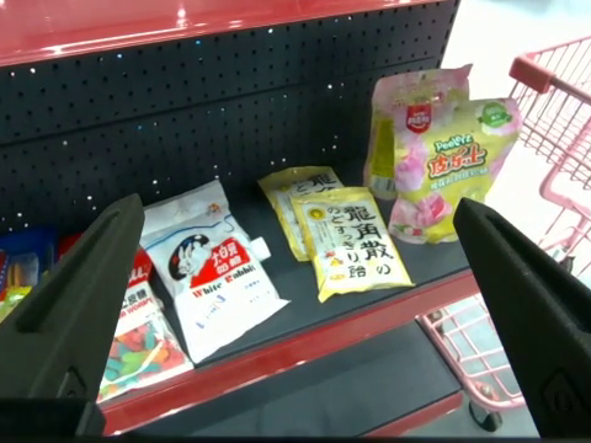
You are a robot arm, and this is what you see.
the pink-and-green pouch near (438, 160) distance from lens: 0.540 m
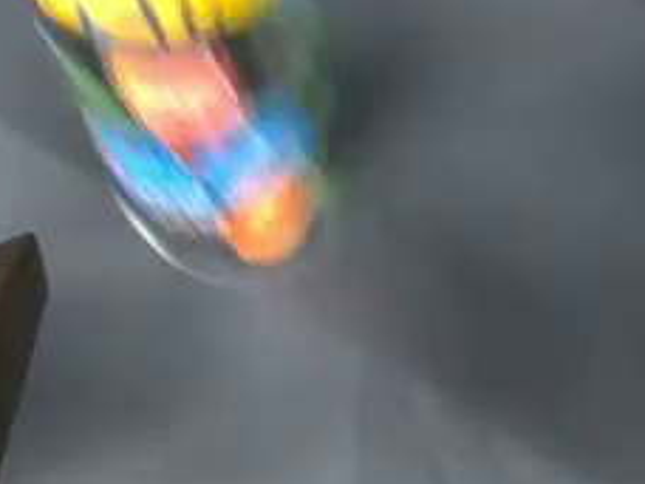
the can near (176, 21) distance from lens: 0.167 m
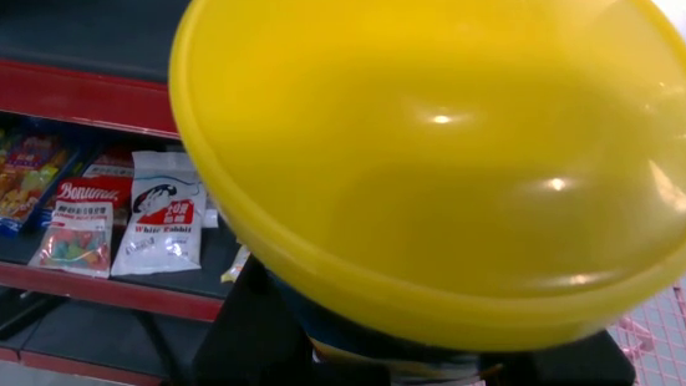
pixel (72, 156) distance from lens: 0.749 m
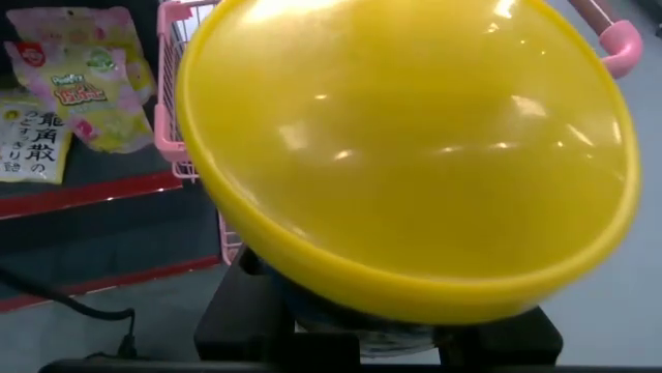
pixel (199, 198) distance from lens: 1.041 m
